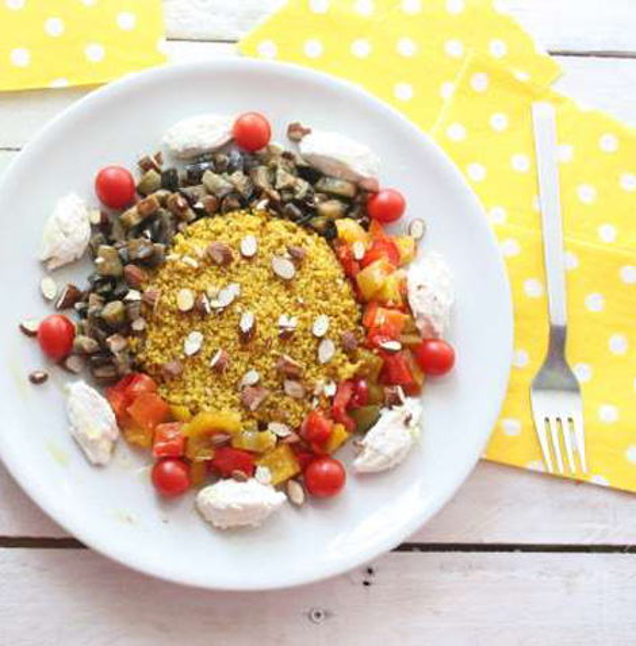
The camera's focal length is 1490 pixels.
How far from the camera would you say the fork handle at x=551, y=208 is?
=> approximately 82.7 cm
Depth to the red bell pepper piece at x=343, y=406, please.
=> approximately 75.0 cm
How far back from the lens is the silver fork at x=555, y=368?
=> approximately 80.9 cm
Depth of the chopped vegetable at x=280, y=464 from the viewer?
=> approximately 74.5 cm
